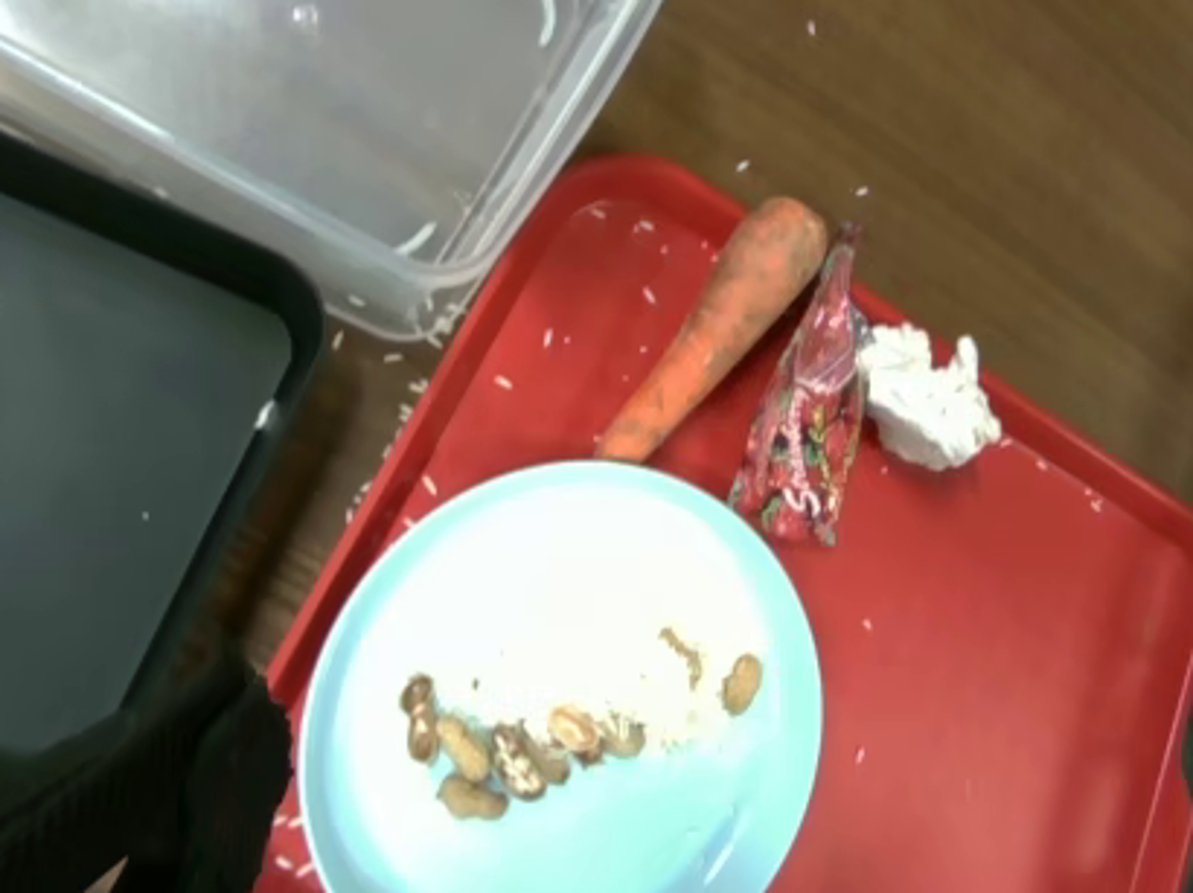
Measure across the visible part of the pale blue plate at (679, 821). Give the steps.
Physical size ~ 18.2 cm
Opposite edges: (316, 676), (819, 681)
Apparent size = sqrt((819 - 316)**2 + (681 - 676)**2) = 503 px
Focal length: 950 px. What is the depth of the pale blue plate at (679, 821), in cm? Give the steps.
Depth = focal length * physical size / apparent size = 950 * 18.2 / 503 = 34.4 cm
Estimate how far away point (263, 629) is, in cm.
30.5
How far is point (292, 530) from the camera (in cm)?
31.3
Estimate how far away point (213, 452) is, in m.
0.307
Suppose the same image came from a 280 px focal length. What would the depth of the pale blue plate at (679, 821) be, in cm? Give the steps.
Depth = focal length * physical size / apparent size = 280 * 18.2 / 503 = 10.1 cm
